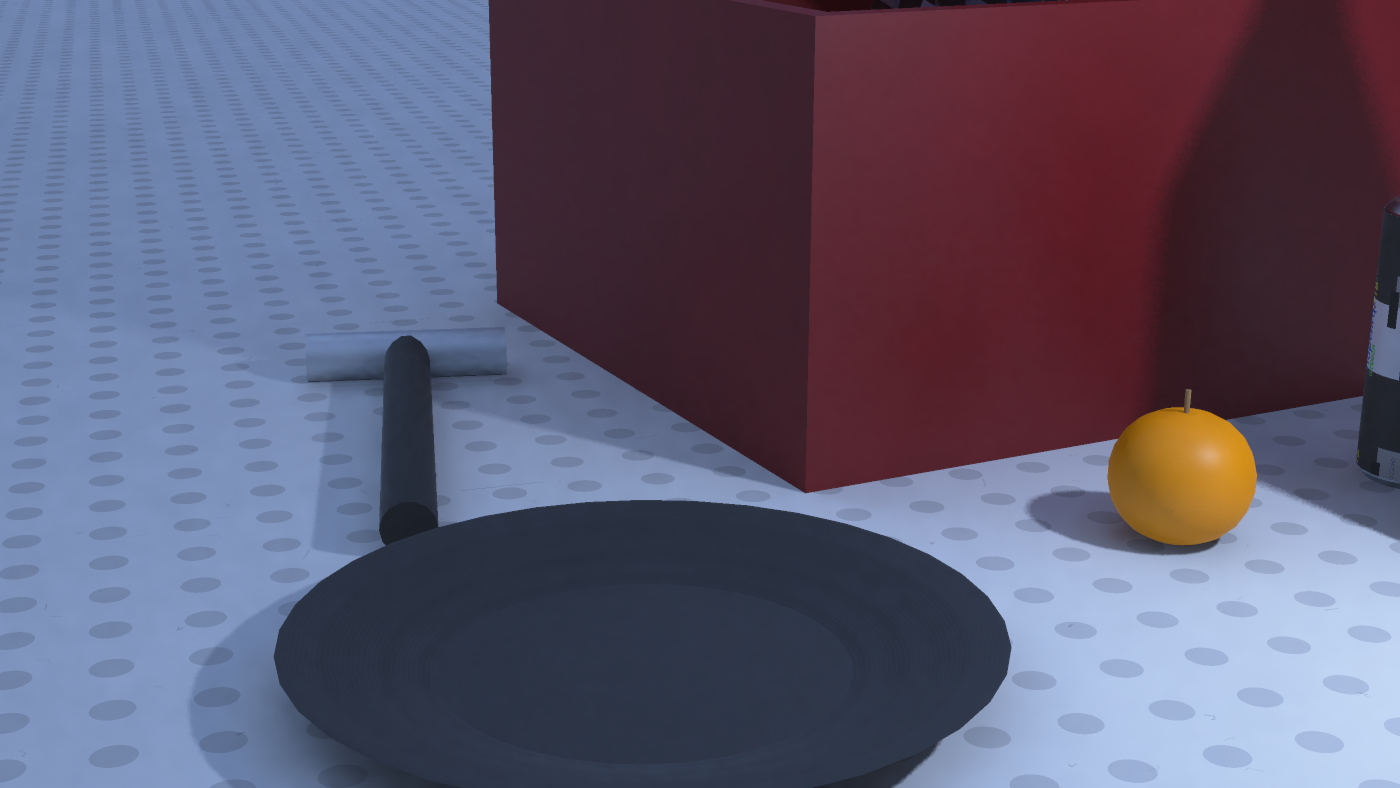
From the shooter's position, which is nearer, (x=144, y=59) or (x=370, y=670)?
(x=370, y=670)

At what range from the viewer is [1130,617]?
0.751 m

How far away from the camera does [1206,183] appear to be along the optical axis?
0.948m

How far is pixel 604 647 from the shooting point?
712mm

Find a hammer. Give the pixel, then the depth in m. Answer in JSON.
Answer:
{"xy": [406, 404], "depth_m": 0.932}

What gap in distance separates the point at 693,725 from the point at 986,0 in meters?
0.614

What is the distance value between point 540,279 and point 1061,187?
1.203 ft

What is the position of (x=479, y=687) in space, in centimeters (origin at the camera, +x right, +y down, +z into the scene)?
(-7.9, 10.5, 67.9)

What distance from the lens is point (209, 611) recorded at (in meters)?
0.753

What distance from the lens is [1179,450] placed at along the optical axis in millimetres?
797

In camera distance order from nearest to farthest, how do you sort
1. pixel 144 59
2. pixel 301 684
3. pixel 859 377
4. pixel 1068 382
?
pixel 301 684, pixel 859 377, pixel 1068 382, pixel 144 59

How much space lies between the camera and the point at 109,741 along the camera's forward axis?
64.7 centimetres

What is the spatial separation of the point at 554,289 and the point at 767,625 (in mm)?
445

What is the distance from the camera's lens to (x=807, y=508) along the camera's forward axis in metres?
0.867

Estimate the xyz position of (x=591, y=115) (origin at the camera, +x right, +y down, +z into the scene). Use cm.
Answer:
(-6.0, -15.5, 105.2)

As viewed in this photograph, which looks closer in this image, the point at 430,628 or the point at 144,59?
the point at 430,628

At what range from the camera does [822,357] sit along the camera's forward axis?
2.856 ft

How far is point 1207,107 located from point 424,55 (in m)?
1.687
